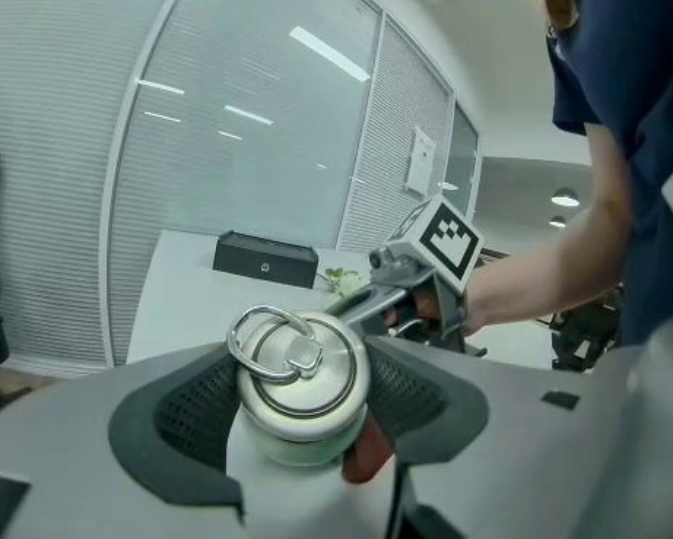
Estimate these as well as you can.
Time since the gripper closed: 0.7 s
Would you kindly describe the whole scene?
A gripper's jaws are closed around a container with a metallic top in a bright, office-like room. On the white surface beyond are a dark box and some green leaves, with glass partitions and blinds behind. On the right, a person in a dark blue top reaches toward another device that carries a black and white marker.
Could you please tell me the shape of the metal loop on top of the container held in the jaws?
A round ring
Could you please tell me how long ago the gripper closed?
The gripper closed 0.7 s ago.
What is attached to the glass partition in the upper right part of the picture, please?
It is a white rectangular panel or sheet.
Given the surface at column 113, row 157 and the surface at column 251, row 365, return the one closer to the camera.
surface at column 251, row 365
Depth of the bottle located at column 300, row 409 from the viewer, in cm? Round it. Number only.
7
